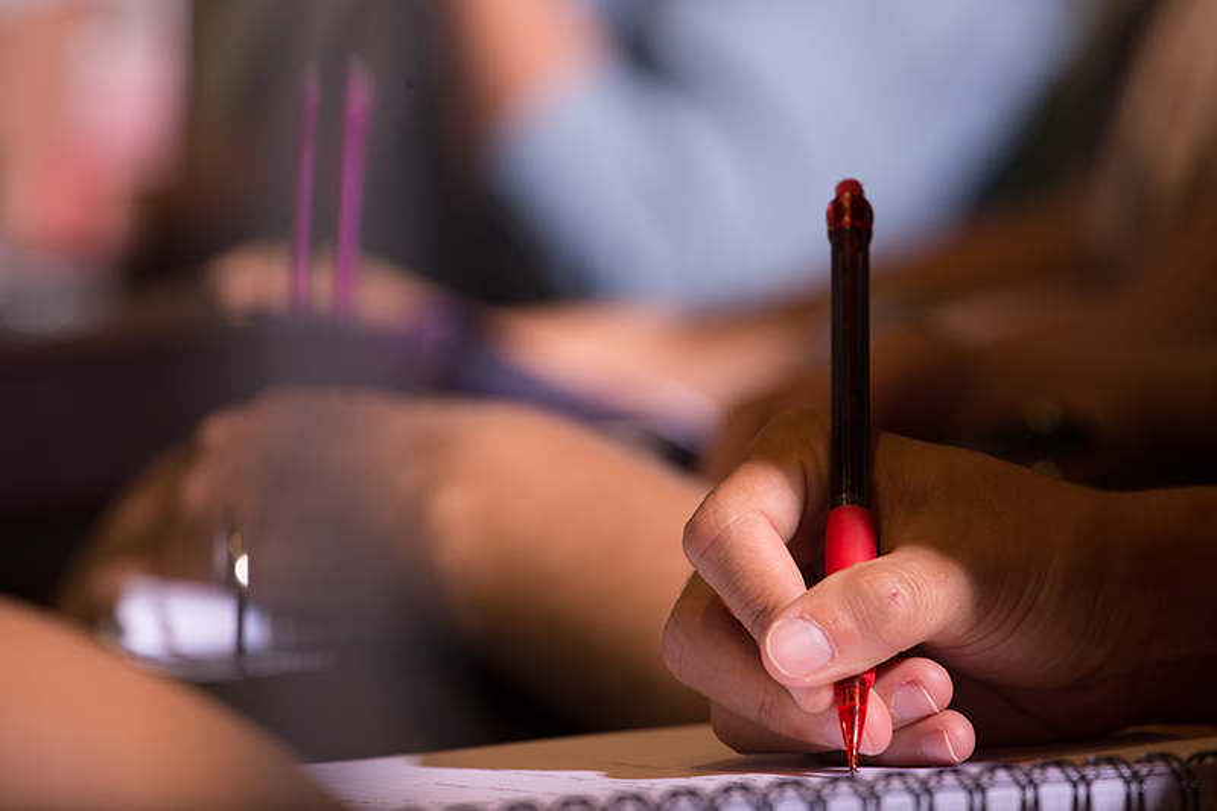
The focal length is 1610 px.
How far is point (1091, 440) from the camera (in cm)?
56.4
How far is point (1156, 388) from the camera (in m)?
0.595
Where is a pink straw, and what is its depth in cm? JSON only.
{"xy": [353, 181], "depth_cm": 64.9}
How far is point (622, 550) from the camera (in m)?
0.522
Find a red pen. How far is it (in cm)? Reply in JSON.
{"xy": [848, 426], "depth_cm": 36.4}
